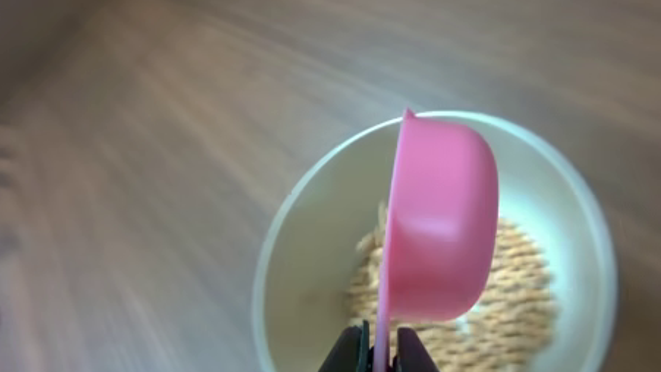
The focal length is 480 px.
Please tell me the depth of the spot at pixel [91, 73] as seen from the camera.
About 68.4 centimeters.

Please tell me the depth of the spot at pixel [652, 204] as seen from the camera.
About 26.3 centimeters.

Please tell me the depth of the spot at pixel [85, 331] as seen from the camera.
About 46.5 centimeters.

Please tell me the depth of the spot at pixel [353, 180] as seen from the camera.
About 27.7 centimeters.

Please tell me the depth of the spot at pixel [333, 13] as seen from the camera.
About 48.3 centimeters.

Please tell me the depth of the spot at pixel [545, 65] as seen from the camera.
About 33.7 centimeters.

